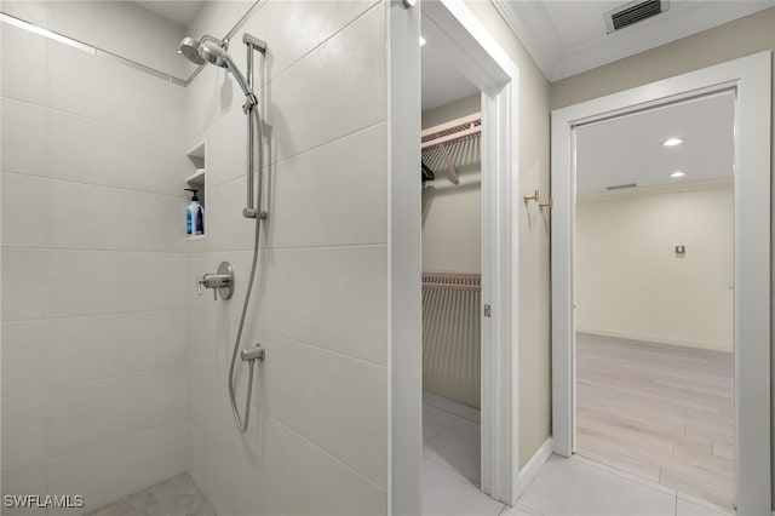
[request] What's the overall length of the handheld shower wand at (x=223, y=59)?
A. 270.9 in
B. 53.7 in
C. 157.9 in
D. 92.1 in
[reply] B. 53.7 in
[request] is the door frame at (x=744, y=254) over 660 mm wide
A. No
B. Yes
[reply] B. Yes
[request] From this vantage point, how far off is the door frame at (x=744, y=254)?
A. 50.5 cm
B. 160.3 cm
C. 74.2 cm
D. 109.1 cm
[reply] B. 160.3 cm
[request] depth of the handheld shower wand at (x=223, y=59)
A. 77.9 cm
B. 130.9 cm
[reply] B. 130.9 cm
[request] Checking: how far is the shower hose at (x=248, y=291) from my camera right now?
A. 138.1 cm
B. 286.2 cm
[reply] A. 138.1 cm
